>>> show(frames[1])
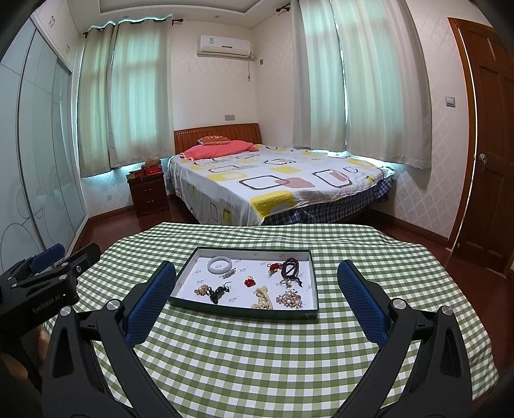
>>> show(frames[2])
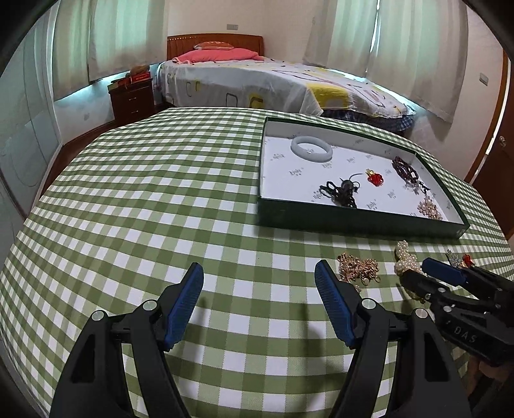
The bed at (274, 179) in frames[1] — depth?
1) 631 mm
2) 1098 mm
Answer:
2) 1098 mm
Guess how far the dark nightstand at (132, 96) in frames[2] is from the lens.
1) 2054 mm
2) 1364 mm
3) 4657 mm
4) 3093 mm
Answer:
2) 1364 mm
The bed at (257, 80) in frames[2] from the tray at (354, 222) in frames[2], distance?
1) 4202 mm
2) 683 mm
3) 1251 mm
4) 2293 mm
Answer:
2) 683 mm
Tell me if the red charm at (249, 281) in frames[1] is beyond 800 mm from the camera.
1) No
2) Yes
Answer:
1) No
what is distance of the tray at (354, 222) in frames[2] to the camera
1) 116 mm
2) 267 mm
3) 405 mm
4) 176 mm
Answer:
4) 176 mm
